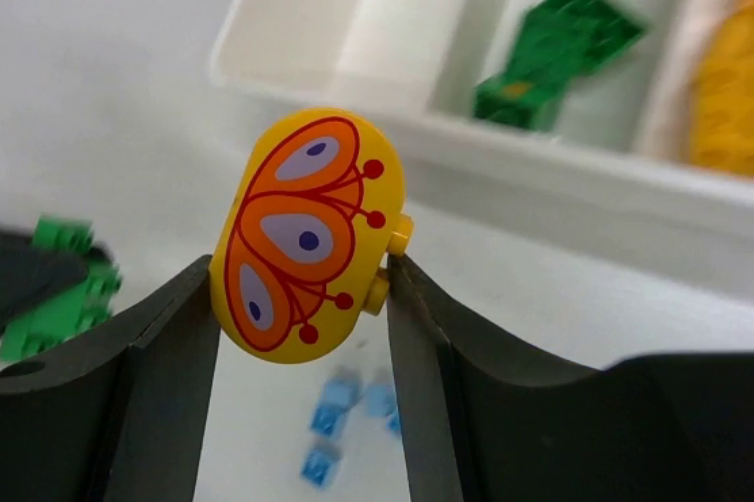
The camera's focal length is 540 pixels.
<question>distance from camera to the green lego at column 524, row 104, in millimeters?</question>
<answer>259 millimeters.</answer>
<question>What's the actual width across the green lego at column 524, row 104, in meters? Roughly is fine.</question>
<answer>0.02 meters.</answer>
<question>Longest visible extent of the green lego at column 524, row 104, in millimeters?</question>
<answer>41 millimeters.</answer>
